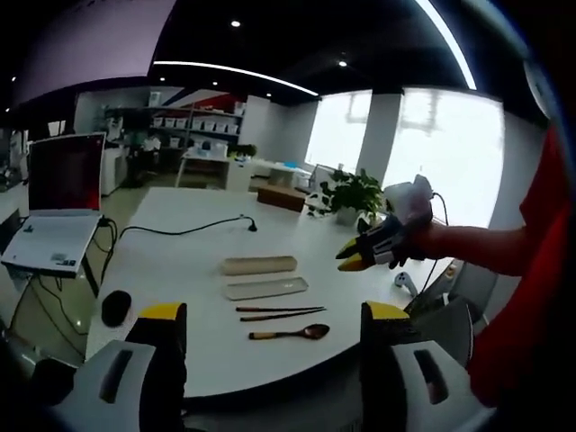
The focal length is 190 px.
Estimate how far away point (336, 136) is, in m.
3.888
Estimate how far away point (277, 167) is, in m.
3.594
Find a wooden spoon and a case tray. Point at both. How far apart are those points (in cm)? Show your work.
Wooden spoon: pixel (292, 334), depth: about 36.1 cm
Case tray: pixel (260, 265), depth: about 56.8 cm
Difference in the image plane: about 14.3 cm
Depth difference = 56.8 - 36.1 = 20.7 cm
Distance = sqrt(difference in the image plane^2 + depth difference^2) = sqrt(14.3^2 + 20.7^2) = 25.2 cm
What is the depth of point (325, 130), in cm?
420.8
